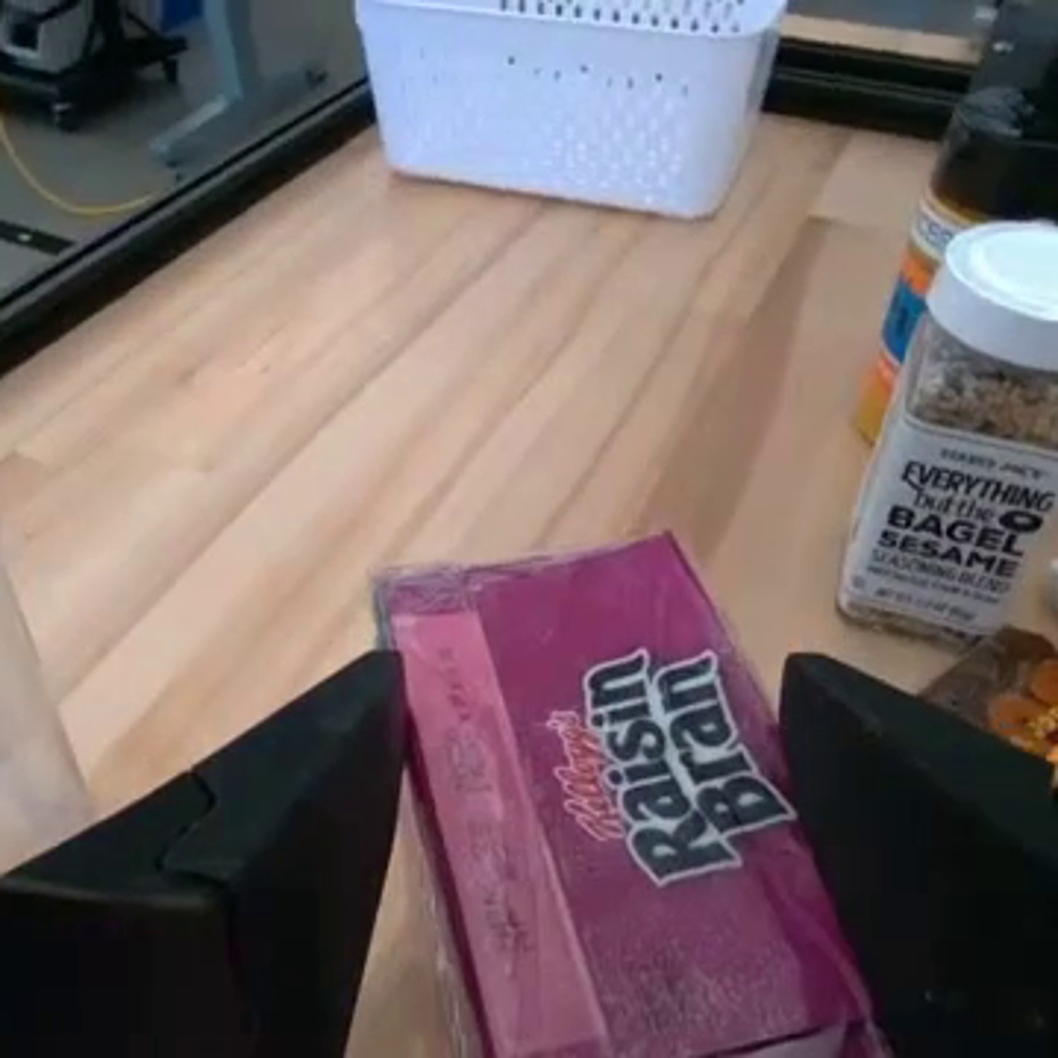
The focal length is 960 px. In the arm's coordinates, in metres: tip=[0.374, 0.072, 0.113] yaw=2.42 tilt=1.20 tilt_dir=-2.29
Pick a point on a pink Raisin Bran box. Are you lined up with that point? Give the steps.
Pink Raisin Bran box: pixel (639, 921)
Going straight down, the gripper lands at: (601, 703)
Error right in the picture ~ 0.003 m
Error up in the picture ~ -0.024 m
Picture right, in the arm's axes = (cos(yaw), sin(yaw)) = (cos(2.42), sin(2.42)) = (-0.751, 0.661)
Picture up, in the arm's axes = (-sin(yaw), cos(yaw)) = (-0.661, -0.751)
Move = error right * picture right + error up * picture up = 0.003 * (-0.751, 0.661) + (-0.024) * (-0.661, -0.751) = (0.014, 0.020) m
Target = tip + move = (0.374, 0.072) + (0.014, 0.020) = (0.388, 0.092) m
Distance to move = sqrt(0.014**2 + 0.020**2) = 0.024 m
Lined up (within 0.02 m)? 0.024 >= 0.02, so no
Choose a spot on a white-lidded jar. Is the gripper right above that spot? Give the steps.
White-lidded jar: pixel (1044, 295)
Going straight down, the gripper lands at: (601, 703)
Error right in the picture ~ 0.102 m
Error up in the picture ~ 0.115 m
Picture right, in the arm's axes = (cos(yaw), sin(yaw)) = (cos(2.42), sin(2.42)) = (-0.751, 0.661)
Picture up, in the arm's axes = (-sin(yaw), cos(yaw)) = (-0.661, -0.751)
Move = error right * picture right + error up * picture up = 0.102 * (-0.751, 0.661) + 0.115 * (-0.661, -0.751) = (-0.153, -0.019) m
Target = tip + move = (0.374, 0.072) + (-0.153, -0.019) = (0.221, 0.053) m
Distance to move = sqrt((-0.153)**2 + (-0.019)**2) = 0.154 m
Lined up (within 0.02 m)? 0.154 >= 0.02, so no
